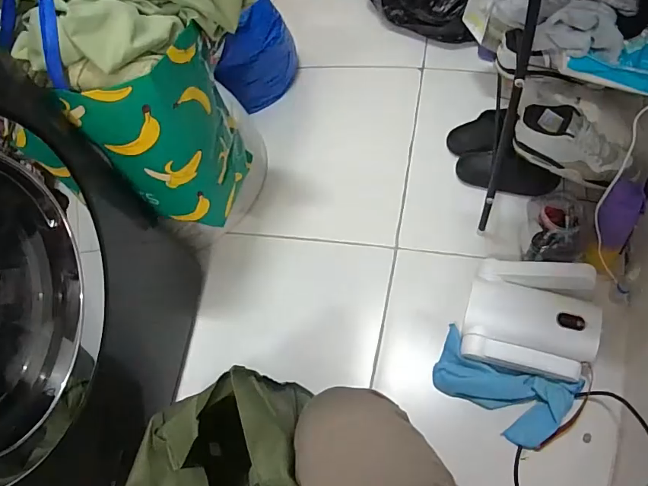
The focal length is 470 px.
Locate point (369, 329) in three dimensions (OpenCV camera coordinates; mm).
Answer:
(91, 173, 928)

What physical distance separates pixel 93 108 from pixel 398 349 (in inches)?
27.98

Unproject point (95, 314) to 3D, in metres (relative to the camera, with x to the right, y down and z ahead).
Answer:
(-0.383, 0.112, 0.713)

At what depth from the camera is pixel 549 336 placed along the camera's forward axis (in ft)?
2.526

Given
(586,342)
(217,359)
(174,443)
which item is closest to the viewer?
(174,443)

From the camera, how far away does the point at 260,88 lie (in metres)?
1.247

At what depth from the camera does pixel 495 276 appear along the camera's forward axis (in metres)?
0.870

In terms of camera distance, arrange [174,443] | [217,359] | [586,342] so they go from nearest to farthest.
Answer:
1. [174,443]
2. [586,342]
3. [217,359]

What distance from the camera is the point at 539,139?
0.837m

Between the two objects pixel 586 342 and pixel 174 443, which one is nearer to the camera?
pixel 174 443

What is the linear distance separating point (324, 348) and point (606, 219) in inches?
23.91

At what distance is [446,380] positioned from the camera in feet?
2.664

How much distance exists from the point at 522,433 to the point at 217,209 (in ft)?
2.331

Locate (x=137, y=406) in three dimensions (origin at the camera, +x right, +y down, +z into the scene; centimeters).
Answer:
(-42.5, 36.1, 95.1)

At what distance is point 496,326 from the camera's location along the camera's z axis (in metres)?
0.801

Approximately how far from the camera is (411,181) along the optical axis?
3.543 feet

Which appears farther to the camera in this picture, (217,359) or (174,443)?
(217,359)

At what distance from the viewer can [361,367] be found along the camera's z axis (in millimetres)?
891

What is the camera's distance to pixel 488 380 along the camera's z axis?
787 millimetres

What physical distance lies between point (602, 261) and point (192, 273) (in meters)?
0.869

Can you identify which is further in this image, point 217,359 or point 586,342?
point 217,359

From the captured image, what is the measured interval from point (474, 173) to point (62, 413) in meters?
1.000

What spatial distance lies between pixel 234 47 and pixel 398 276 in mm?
709
